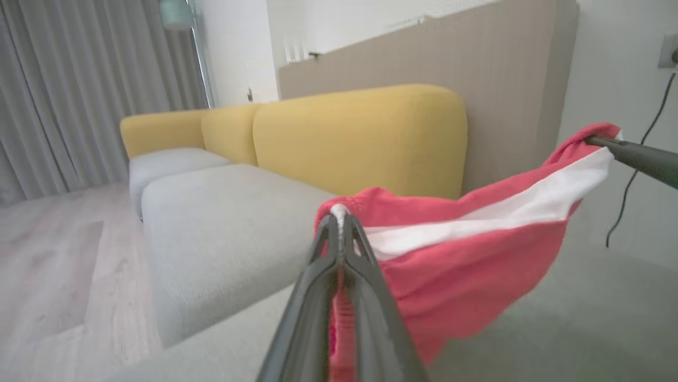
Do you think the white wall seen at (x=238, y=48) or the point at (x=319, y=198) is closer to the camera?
Out of the white wall seen at (x=238, y=48) and the point at (x=319, y=198), closest to the camera is the point at (x=319, y=198).
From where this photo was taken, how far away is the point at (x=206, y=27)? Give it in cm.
From the viewpoint of this photo, the point at (x=206, y=27) is 248.0 centimeters away.
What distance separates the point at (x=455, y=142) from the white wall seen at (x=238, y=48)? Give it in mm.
In the real scene, the point at (x=455, y=142) and the white wall seen at (x=238, y=48) are separated by 1994 millimeters, point to point.
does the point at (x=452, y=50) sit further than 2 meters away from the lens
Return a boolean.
False
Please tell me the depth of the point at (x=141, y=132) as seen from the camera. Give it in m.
The range from the camera to the point at (x=141, y=132) is 2.149 meters.
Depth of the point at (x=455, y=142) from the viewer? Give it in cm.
Seen from the camera, the point at (x=455, y=142) lies at a depth of 77.7 centimeters.
